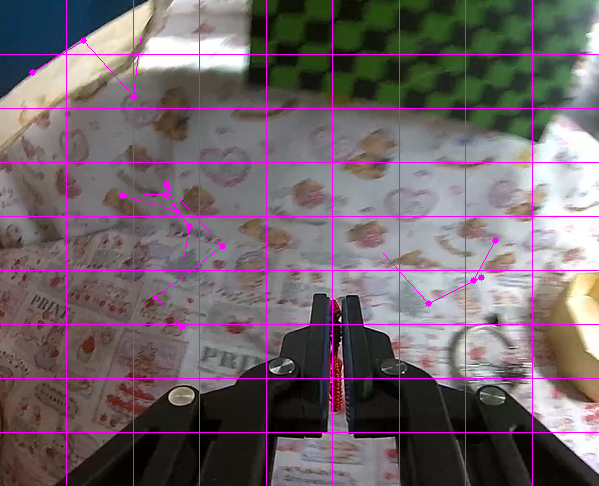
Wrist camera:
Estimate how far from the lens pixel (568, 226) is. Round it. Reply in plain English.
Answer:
Around 0.21m.
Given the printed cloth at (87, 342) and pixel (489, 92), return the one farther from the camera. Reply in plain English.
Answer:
That would be the printed cloth at (87, 342).
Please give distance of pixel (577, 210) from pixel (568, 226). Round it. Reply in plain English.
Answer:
About 0.02m.
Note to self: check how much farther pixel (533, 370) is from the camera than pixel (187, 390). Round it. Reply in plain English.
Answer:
0.12m.
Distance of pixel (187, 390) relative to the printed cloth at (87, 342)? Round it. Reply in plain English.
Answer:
approx 0.17m
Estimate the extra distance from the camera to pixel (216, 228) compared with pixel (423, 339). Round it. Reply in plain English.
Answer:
Close to 0.04m.
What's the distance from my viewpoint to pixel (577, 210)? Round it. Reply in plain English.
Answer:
0.19m, roughly.
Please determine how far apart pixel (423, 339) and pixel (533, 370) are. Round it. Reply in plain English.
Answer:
Approximately 0.10m.
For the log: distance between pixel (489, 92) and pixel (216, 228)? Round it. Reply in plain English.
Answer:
It's about 0.22m.
